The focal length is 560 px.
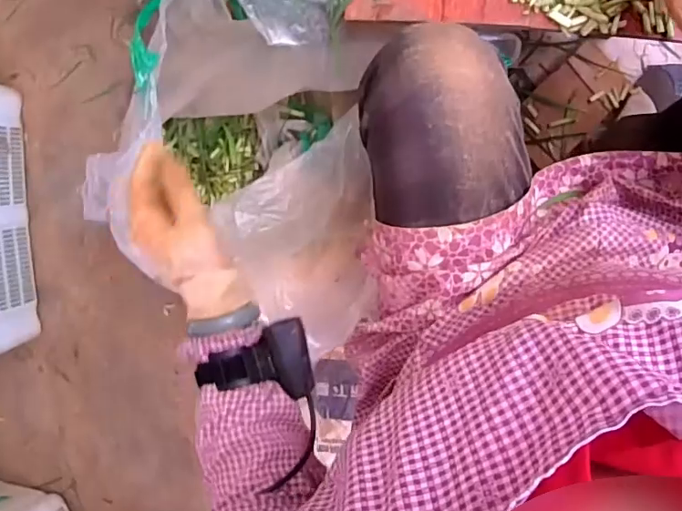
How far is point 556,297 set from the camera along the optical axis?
0.374 metres

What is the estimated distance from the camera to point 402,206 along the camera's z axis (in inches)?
17.00

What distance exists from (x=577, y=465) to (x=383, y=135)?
0.292 m

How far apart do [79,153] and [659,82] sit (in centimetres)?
114.6

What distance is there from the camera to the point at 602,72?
29.44 inches

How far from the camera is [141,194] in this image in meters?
0.458

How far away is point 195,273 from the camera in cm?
46.3

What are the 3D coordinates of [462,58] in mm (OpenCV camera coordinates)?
(89, -144, 388)

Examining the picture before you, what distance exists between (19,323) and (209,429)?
915 mm

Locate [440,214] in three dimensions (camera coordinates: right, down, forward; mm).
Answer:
(75, -30, 421)

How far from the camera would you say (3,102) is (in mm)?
1069

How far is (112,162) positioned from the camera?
594mm

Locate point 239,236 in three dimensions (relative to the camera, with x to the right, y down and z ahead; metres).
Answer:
(-0.115, -0.019, 0.639)

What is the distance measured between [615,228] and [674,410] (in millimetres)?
236

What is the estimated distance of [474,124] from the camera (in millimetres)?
397

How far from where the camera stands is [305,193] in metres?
0.659
